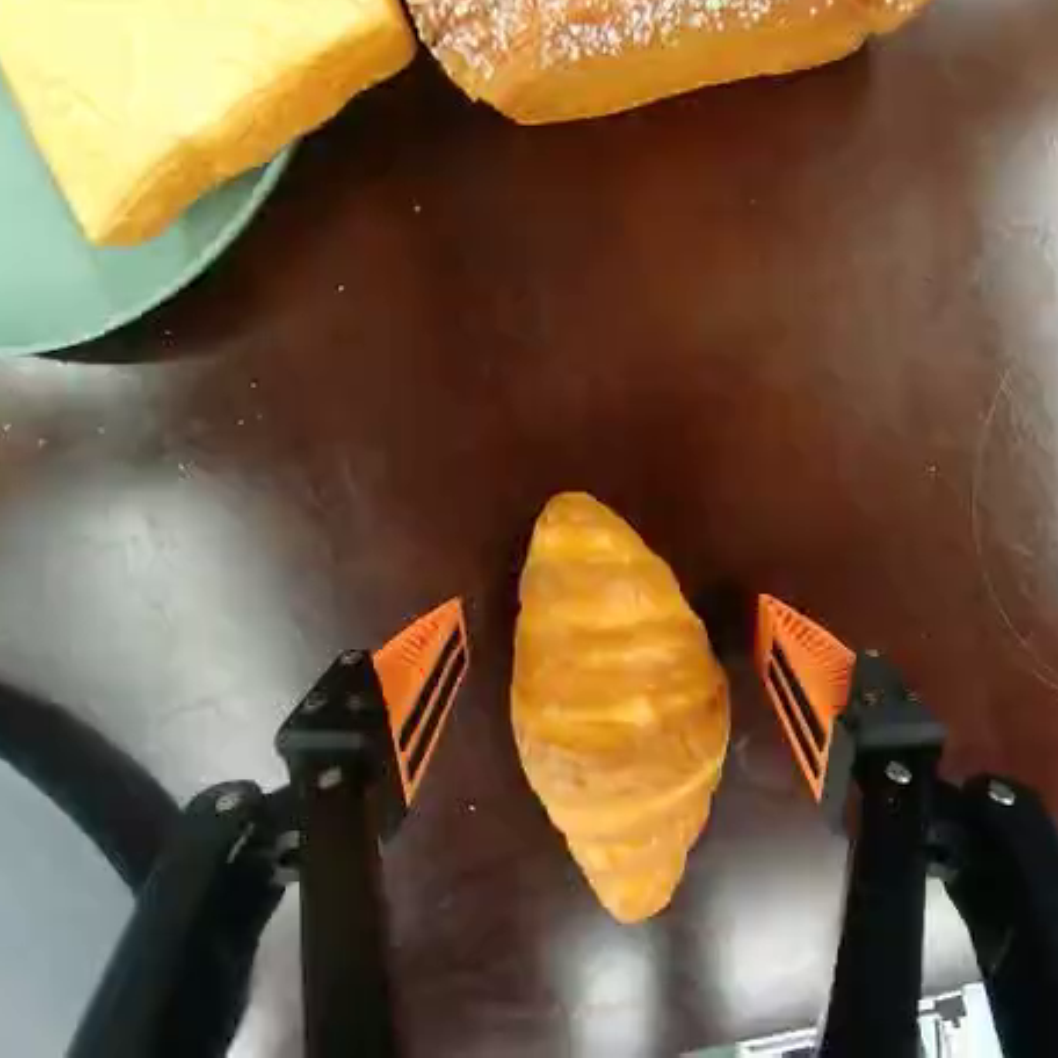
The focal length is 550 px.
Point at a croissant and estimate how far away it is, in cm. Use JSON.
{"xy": [620, 711], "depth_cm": 15.4}
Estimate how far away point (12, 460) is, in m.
0.20
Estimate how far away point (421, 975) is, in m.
0.23
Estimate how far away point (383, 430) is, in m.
0.19
